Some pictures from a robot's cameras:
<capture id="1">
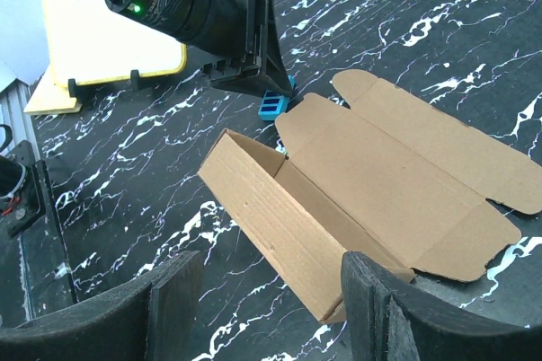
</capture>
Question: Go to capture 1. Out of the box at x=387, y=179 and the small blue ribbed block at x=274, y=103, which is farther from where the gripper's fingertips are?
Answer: The small blue ribbed block.

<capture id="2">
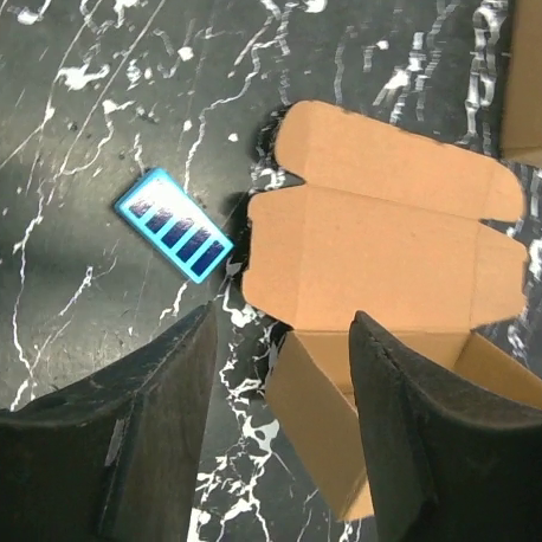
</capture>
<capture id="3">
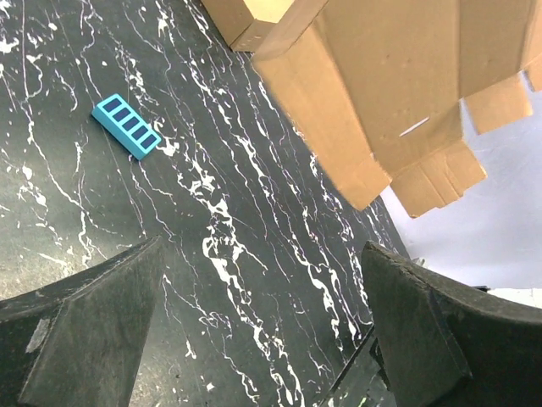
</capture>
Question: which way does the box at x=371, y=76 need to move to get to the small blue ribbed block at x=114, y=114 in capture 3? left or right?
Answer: Left.

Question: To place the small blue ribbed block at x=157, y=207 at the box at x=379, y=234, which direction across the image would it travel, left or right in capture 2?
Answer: Right.

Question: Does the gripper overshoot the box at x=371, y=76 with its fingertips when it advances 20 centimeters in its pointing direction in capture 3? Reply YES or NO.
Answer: YES.

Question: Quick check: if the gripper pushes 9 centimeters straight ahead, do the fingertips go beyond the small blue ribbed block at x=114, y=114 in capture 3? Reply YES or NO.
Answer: NO.

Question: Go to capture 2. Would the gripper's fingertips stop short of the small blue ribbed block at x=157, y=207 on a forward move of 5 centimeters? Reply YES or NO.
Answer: YES.

